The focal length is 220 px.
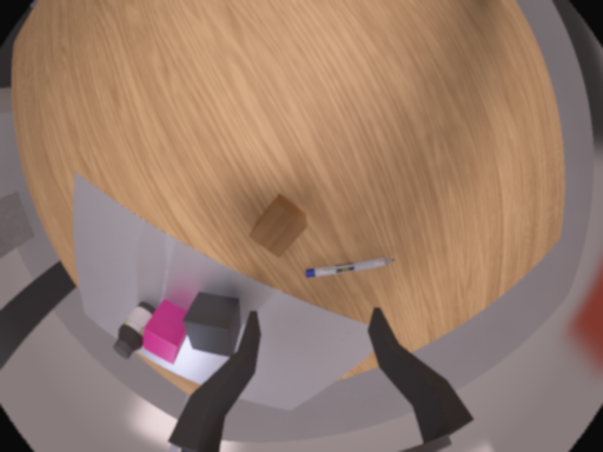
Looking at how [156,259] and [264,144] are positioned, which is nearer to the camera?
[264,144]

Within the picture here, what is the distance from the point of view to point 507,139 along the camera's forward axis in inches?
7.58

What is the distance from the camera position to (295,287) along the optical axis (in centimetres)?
26.6

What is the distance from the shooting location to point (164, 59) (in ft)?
0.524

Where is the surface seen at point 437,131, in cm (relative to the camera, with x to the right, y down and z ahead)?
(15.4, -10.7, 19.7)

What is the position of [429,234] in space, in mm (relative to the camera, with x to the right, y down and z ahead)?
(162, 11, 243)

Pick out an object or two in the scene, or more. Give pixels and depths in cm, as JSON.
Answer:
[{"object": "pen", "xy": [346, 267], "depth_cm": 24.5}, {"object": "block", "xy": [279, 226], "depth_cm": 19.4}, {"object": "box", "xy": [165, 332], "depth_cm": 22.8}, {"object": "bottle", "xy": [133, 330], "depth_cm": 22.5}, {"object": "cube", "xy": [213, 324], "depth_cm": 21.9}]

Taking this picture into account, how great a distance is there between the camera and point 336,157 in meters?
0.209

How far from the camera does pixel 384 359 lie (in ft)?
0.308

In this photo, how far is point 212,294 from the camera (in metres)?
0.266

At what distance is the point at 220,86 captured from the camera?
7.06 inches

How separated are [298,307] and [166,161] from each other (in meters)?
0.245

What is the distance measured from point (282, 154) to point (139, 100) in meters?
0.191

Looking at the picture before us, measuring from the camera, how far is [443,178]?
8.52 inches

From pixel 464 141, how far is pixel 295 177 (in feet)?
0.700

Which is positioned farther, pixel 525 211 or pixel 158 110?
pixel 525 211

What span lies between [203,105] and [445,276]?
38.3 centimetres
